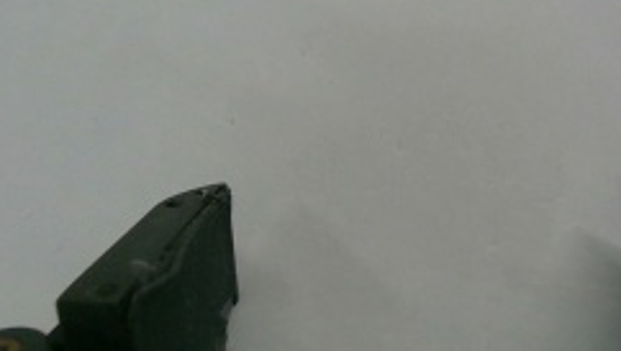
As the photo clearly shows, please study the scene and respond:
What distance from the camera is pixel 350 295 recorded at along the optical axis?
0.349 feet

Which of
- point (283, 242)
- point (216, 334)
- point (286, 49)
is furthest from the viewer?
point (286, 49)

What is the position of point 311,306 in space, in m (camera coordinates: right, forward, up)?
(0.001, 0.107, -0.025)

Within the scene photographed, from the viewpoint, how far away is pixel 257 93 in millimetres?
132

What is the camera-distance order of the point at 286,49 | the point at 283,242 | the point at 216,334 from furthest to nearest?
the point at 286,49, the point at 283,242, the point at 216,334

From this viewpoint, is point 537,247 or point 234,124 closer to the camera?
point 537,247

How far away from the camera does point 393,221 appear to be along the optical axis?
113 mm

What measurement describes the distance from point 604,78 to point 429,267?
6.5 cm

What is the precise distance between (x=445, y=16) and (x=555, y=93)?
3.5 cm

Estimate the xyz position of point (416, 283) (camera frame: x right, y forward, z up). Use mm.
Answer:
(21, 106, -21)

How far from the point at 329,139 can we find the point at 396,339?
4.6 centimetres

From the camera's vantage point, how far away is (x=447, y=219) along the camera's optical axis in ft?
0.367

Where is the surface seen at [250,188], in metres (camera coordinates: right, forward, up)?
(-0.012, 0.120, -0.003)

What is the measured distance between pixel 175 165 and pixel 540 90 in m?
0.084

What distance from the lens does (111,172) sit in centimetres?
12.6

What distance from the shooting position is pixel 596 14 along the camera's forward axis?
0.444 feet

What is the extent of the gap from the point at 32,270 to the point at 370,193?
0.068m

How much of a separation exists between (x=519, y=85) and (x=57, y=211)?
4.11 inches

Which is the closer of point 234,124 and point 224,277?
point 224,277

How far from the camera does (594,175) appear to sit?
0.113 metres

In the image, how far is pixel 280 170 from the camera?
12.2 cm

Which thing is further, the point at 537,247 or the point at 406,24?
the point at 406,24

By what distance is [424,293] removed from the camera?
0.105 metres
